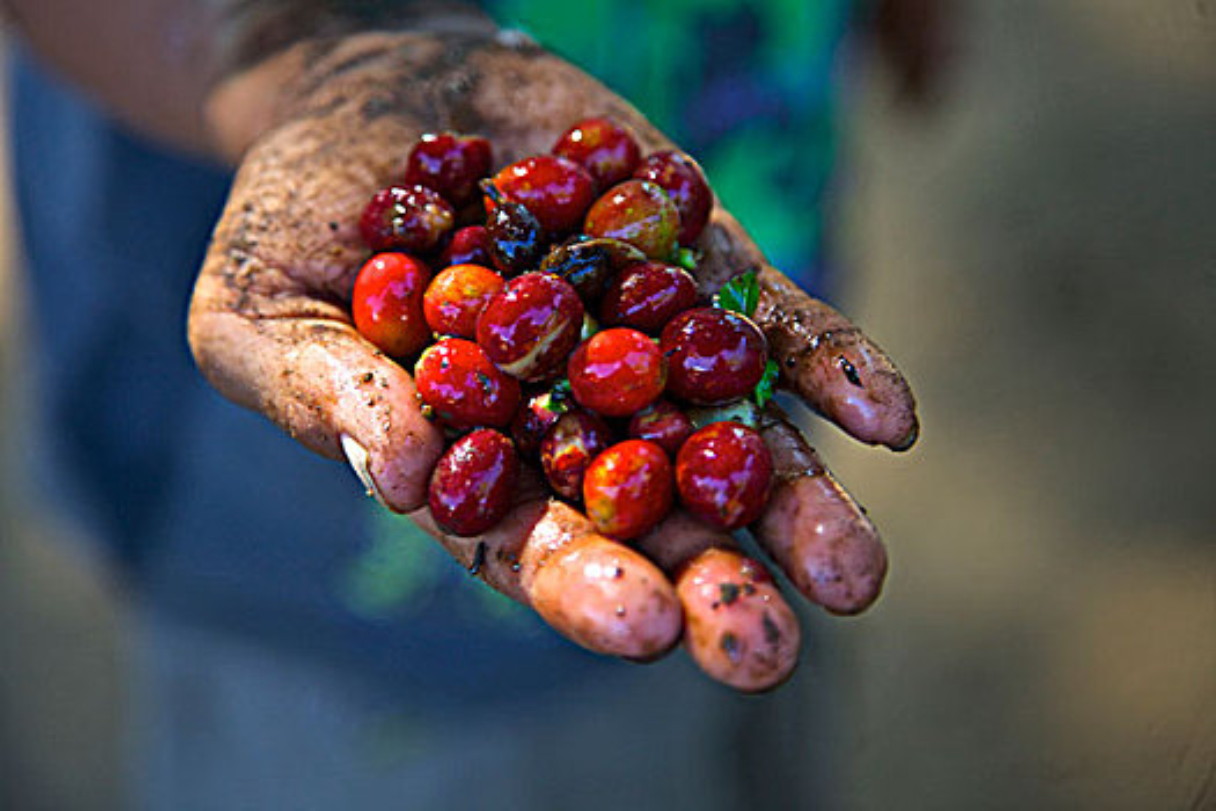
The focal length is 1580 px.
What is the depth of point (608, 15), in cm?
29.1
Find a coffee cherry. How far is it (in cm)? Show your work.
Pixel: (531, 327)
Edge pixels: (499, 367), (566, 283)
Apparent span = √((566 − 499)² + (367 − 283)²) = 107 px
Real span ≈ 1.5 cm
Distance = focal length × real span / apparent span = 1580 × 1.5 / 107 = 22.1 cm
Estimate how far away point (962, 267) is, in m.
0.259
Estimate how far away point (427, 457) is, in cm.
21.4
